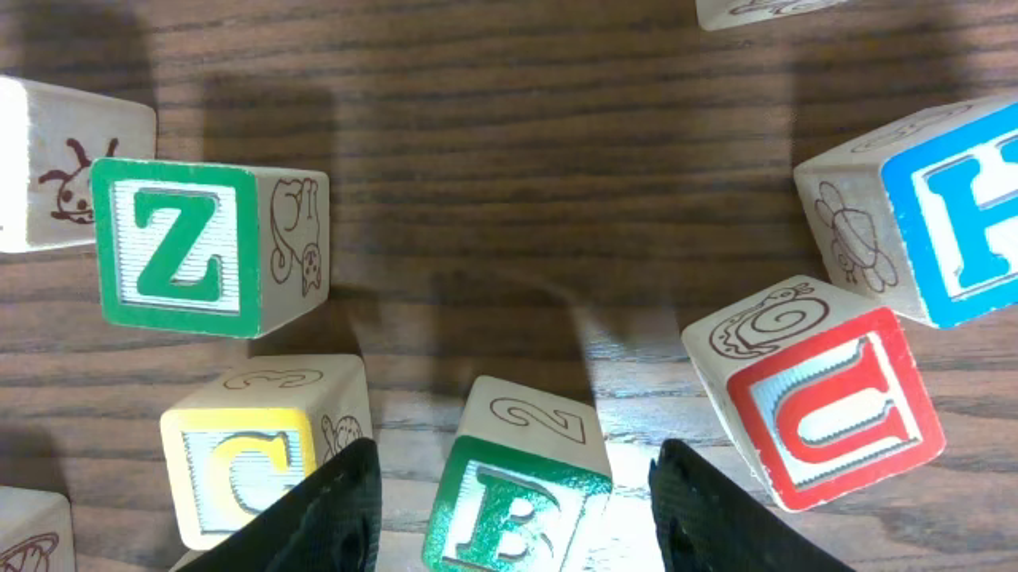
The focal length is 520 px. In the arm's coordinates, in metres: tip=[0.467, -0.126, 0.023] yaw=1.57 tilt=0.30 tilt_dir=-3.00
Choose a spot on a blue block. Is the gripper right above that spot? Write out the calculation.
Blue block: pixel (966, 296)
Where the gripper would land: (507, 469)
Offset right in the image ≈ 0.075 m
Offset up in the image ≈ 0.035 m
Image right, in the arm's axes = (cos(yaw), sin(yaw)) = (cos(1.57), sin(1.57)) = (0.001, 1.000)
Image up, in the arm's axes = (-sin(yaw), cos(yaw)) = (-1.000, 0.001)
Move = offset right × image right + offset up × image up = 0.075 × (0.001, 1.000) + 0.035 × (-1.000, 0.001) = (-0.035, 0.075) m
Target = tip + move = (0.467, -0.126) + (-0.035, 0.075) = (0.432, -0.051) m
Length of the move = √((-0.035)² + 0.075²) = 0.083 m
Lined up (within 0.02 m)? 0.083 ≥ 0.02, so no
